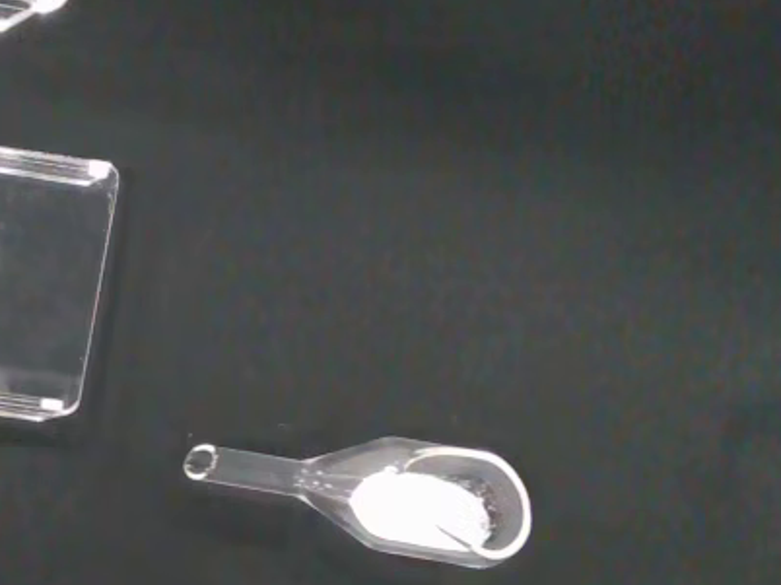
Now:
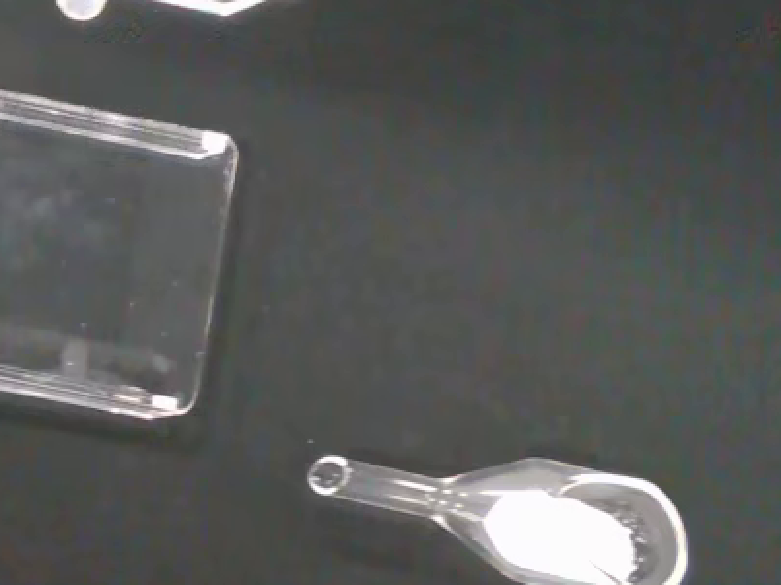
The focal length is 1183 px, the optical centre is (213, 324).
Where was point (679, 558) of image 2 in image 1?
[524, 521]
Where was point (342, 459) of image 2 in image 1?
[211, 447]
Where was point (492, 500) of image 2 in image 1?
[351, 477]
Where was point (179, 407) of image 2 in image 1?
[65, 407]
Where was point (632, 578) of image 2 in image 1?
[485, 543]
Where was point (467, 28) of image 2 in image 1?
[330, 57]
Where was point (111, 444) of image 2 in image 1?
[4, 444]
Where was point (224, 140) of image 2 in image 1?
[107, 168]
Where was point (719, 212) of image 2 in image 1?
[565, 212]
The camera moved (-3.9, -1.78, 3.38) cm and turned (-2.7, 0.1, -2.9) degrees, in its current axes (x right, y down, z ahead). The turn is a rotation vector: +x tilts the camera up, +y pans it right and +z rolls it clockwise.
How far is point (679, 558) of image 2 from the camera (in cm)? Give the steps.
Same point in image 1: (524, 521)
Lens distortion: small
Corrected for the turn = (524, 521) rotated by (2.7, -0.1, 2.9) degrees = (511, 479)
Shift in x = 511 - 679 = -168 px
Pixels from centre = 511 - 213 = 298 px
Depth = (focal length * move right - pixels from centre * move ahead) / shift = (1183 * (-3.9) - 298 * 3.38) / (-168) = (-4613.7 - 1007.24) / (-168) = -5620.94 / (-168) = 33.5 cm
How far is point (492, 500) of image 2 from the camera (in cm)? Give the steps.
Same point in image 1: (351, 477)
Lens distortion: small
Corrected for the turn = (351, 477) rotated by (2.7, -0.1, 2.9) degrees = (342, 427)
Shift in x = 342 - 492 = -150 px
Pixels from centre = 342 - 213 = 129 px
Depth = (focal length * move right - pixels from centre * move ahead) / shift = (1183 * (-3.9) - 129 * 3.38) / (-150) = (-4613.7 - 436.02) / (-150) = -5049.72 / (-150) = 33.7 cm
